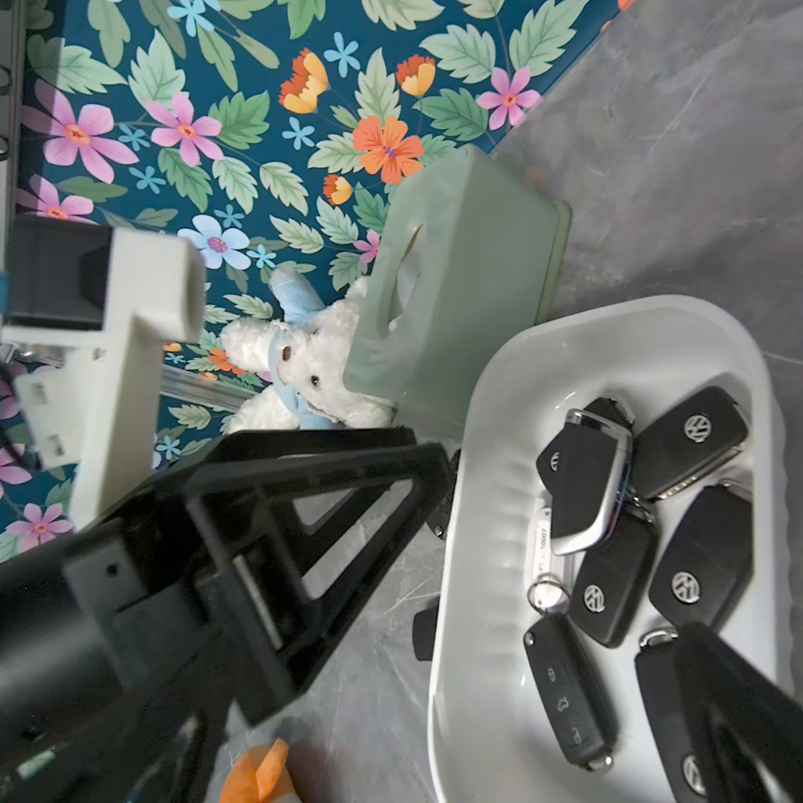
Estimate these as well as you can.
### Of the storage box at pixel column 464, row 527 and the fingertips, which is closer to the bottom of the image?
the fingertips

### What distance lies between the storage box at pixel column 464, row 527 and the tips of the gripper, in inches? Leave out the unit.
6.8

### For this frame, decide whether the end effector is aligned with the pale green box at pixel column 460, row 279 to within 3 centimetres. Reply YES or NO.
YES

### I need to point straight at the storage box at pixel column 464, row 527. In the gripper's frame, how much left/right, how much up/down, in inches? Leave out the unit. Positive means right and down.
(0.5, 3.8)

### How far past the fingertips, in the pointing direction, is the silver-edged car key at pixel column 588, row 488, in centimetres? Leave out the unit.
13.5

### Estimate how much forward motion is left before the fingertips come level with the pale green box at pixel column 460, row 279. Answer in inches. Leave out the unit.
9.6

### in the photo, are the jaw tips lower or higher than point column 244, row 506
lower

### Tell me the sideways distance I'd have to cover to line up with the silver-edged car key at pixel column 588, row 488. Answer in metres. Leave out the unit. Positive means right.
0.080

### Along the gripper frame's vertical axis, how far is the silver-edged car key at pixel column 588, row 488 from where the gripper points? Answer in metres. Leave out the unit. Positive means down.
0.065

